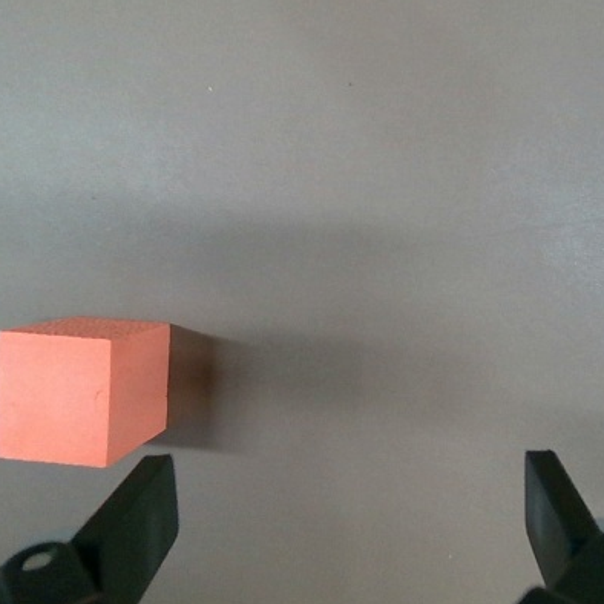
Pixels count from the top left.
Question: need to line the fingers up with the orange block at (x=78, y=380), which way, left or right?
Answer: left

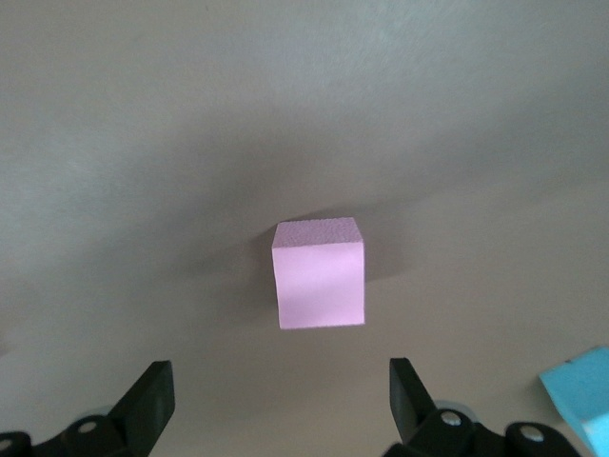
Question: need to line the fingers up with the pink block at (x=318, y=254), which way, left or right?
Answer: right

